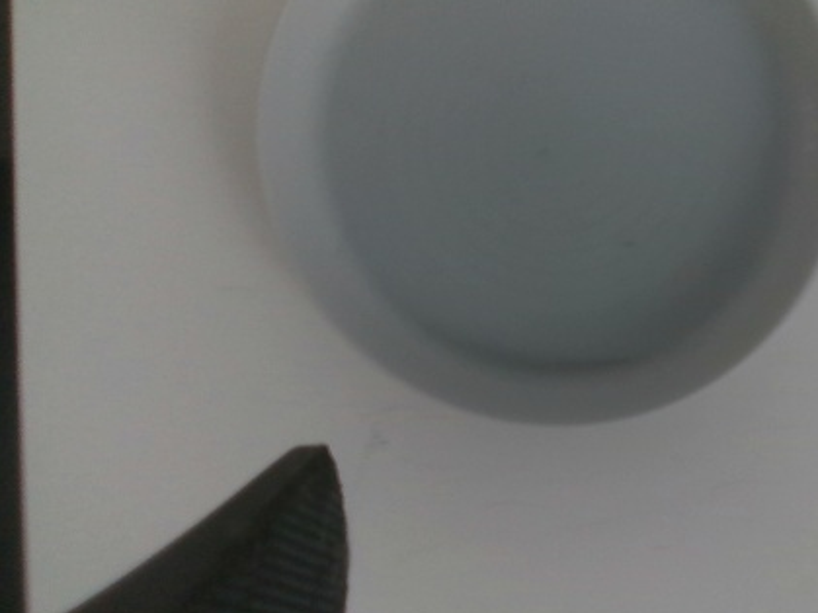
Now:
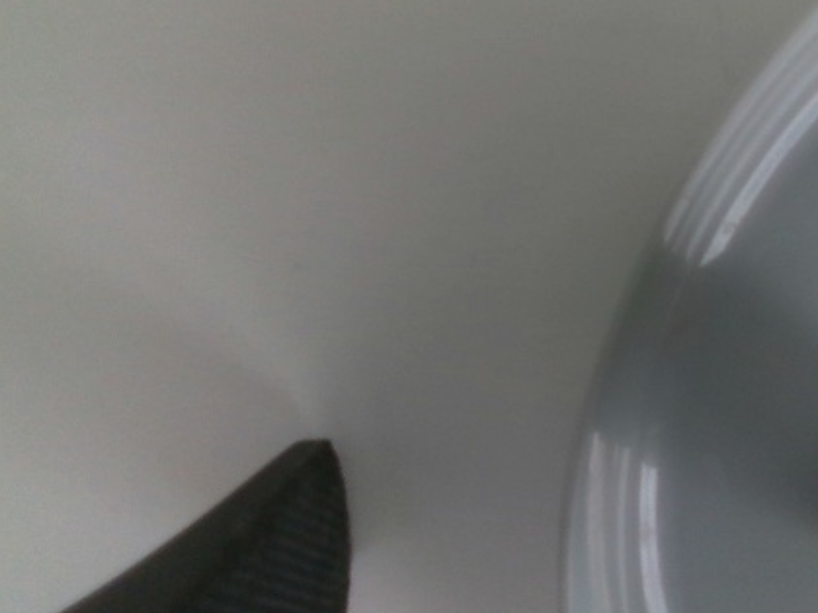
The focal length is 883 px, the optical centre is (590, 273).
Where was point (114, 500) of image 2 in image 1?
[87, 145]
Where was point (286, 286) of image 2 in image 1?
[170, 62]
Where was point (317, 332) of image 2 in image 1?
[179, 82]
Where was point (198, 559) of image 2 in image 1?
on the gripper
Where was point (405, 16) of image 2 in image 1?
out of view
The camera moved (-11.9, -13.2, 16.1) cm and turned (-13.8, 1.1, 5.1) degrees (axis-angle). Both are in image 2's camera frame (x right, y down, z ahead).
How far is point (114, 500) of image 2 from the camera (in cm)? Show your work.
In image 1: (87, 145)
Lens distortion: small
Without the rotation = (87, 145) rotated by (13.8, -1.1, -5.1) degrees = (12, -36)
Parallax in y = -36 − 500 = -536 px
Pixels from centre = -36 − 273 = -309 px
Depth = (focal length × move down − pixels from centre × move ahead) ÷ parallax = (883 × (-13.2) − (-309) × 16.1) ÷ (-536) = (-11655.6 − (-4974.9)) ÷ (-536) = -6680.7 ÷ (-536) = 12.5 cm
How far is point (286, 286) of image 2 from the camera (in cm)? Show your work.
In image 1: (170, 62)
Lens distortion: small
Without the rotation = (170, 62) rotated by (13.8, -1.1, -5.1) degrees = (82, -140)
Parallax in y = -140 − 286 = -426 px
Pixels from centre = -140 − 273 = -413 px
Depth = (focal length × move down − pixels from centre × move ahead) ÷ parallax = (883 × (-13.2) − (-413) × 16.1) ÷ (-426) = (-11655.6 − (-6649.3)) ÷ (-426) = -5006.3 ÷ (-426) = 11.8 cm
